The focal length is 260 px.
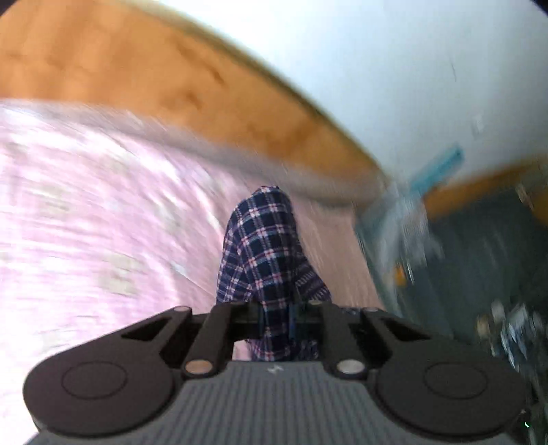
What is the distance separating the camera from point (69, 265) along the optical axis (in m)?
0.236

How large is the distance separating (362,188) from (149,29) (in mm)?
747

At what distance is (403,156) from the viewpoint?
732 mm

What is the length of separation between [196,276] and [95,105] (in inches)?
12.52

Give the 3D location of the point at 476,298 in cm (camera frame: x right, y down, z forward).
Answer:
(170.4, 57.8, 161.0)

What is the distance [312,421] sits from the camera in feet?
0.133

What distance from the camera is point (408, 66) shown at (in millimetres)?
427

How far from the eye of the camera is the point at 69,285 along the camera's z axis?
0.750 ft

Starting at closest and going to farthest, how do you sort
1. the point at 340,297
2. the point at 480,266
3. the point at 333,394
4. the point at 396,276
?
1. the point at 333,394
2. the point at 340,297
3. the point at 396,276
4. the point at 480,266

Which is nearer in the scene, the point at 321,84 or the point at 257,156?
the point at 321,84

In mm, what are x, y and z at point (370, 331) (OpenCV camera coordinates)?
(32, 34, 78)

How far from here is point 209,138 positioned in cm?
44.5

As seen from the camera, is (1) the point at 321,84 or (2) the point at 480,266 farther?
(2) the point at 480,266

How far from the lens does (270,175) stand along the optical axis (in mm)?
607

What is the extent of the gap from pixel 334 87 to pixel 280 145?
17.2cm

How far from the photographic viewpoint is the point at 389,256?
0.962m

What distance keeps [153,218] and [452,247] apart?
229.0 centimetres
